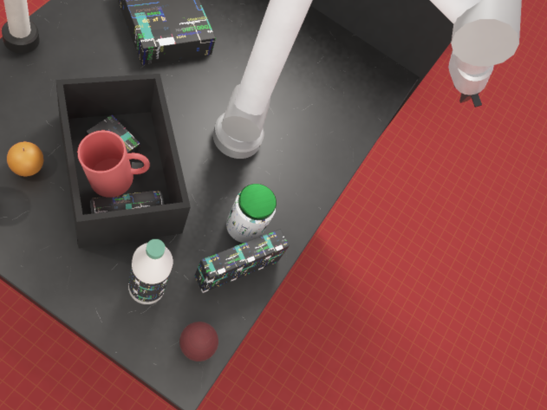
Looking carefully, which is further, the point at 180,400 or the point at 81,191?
the point at 81,191

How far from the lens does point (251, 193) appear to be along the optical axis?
1.15 metres

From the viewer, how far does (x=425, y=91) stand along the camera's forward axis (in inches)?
111.98

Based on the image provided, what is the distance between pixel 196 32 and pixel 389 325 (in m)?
1.36

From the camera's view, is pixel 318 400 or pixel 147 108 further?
pixel 318 400

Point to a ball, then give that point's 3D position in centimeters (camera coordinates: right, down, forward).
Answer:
[198, 341], at (-12.9, 23.6, 105.4)

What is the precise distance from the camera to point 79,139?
1.24m

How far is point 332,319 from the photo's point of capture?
2.23 metres

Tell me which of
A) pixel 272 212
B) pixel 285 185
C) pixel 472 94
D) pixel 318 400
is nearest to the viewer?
pixel 472 94

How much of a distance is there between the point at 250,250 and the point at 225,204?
0.17 metres

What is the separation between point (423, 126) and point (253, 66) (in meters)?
1.79

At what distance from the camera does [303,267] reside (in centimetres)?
228.9

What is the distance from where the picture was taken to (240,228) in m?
1.18

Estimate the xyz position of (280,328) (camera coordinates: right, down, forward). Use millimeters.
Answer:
(24, 436, 2159)

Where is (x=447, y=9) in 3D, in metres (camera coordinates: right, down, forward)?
(0.226, -0.255, 0.807)

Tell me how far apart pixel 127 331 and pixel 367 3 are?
0.95 m

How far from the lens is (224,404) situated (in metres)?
2.00

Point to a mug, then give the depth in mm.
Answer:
[105,158], 1168 mm

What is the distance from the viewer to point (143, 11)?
1.36 m
